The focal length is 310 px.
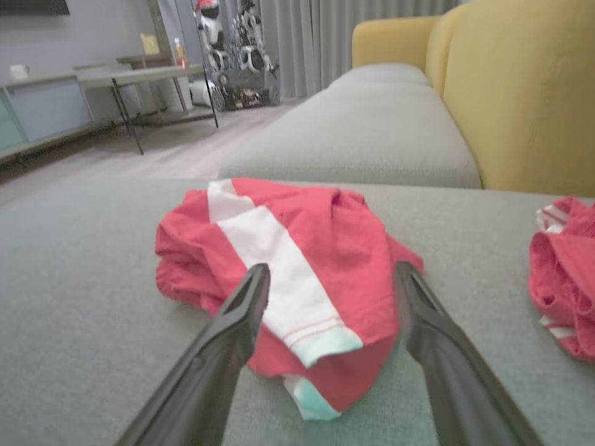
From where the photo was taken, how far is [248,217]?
23.2 centimetres

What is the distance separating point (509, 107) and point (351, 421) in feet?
1.86

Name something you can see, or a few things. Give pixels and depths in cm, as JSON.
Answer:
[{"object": "garment", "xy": [295, 272], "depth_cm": 17.2}]

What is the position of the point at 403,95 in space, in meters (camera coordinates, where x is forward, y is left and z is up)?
(1.094, -0.378, 0.457)

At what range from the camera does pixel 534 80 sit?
1.403 feet

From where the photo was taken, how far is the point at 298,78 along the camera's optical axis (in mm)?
3689

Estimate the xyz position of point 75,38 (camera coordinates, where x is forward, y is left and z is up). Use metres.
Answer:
(2.597, 1.734, 1.450)

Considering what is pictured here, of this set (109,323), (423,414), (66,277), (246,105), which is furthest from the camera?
(246,105)

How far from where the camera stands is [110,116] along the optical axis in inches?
100.36

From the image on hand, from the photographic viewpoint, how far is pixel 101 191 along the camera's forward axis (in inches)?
19.79

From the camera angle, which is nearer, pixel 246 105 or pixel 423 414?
pixel 423 414

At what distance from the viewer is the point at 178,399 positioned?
6.0 centimetres

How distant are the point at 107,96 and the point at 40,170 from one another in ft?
2.61

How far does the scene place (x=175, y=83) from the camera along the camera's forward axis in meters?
3.16

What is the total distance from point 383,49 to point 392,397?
2915 millimetres

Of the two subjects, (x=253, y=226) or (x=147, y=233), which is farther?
(x=147, y=233)

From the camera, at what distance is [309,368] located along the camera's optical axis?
137 millimetres

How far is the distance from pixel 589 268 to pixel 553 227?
0.10 m
